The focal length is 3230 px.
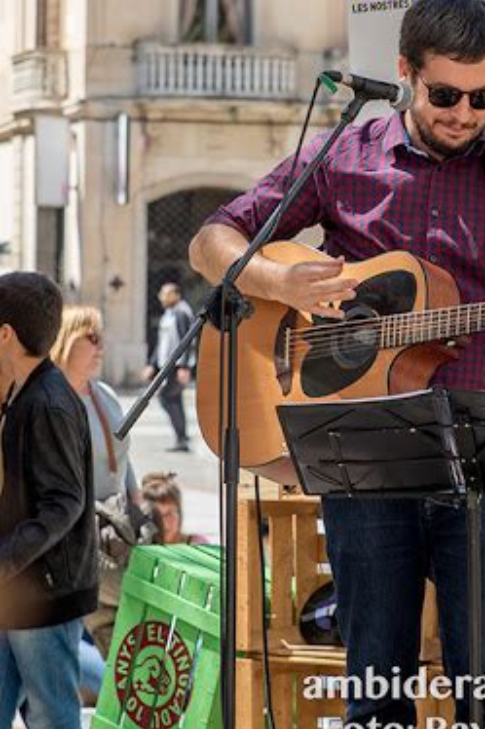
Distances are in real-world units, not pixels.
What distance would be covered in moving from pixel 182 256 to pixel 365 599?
156 feet

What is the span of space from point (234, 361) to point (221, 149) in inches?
1875

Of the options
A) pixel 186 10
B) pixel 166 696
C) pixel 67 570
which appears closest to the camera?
pixel 67 570

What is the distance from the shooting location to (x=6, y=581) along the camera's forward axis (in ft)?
26.5

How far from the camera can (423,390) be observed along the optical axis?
6474 millimetres

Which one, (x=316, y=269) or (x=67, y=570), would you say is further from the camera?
(x=67, y=570)

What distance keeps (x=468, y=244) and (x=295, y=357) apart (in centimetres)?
68

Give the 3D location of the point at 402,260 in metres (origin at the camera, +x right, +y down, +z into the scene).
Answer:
(0.34, -0.22, 6.83)

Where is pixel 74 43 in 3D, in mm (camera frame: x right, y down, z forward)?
(-2815, -5381, 54150)

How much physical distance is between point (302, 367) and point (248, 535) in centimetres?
233

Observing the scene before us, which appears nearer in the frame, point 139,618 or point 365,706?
point 365,706

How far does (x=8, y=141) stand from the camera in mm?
57867

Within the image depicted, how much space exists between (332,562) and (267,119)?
4733cm

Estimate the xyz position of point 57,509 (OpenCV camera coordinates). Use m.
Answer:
(-0.46, 0.36, 8.08)

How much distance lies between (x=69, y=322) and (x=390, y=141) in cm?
398

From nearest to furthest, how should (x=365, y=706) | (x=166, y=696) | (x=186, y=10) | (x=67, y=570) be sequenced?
(x=365, y=706), (x=67, y=570), (x=166, y=696), (x=186, y=10)

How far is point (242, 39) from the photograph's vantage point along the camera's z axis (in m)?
54.8

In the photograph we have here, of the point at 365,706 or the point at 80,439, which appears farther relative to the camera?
the point at 80,439

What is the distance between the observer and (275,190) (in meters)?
7.28

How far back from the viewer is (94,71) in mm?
53496

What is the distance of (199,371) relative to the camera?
7.58 m

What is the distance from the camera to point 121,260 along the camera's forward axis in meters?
53.2

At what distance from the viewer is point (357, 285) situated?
6926 mm
